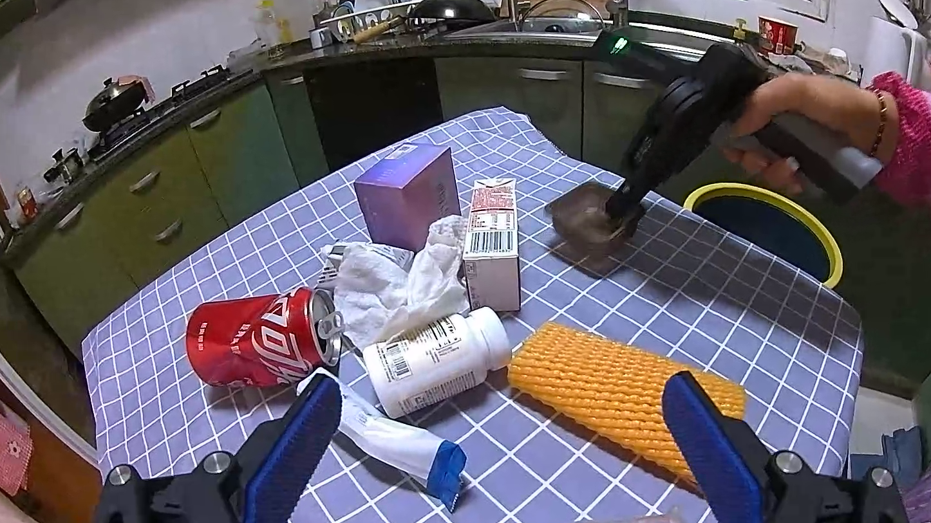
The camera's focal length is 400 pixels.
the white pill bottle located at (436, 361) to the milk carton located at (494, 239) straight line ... 10 cm
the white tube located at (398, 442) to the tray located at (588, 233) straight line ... 22 cm
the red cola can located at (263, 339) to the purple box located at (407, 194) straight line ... 16 cm
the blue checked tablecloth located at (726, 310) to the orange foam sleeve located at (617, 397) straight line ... 14 cm
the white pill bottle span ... 8 cm
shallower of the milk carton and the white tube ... the white tube
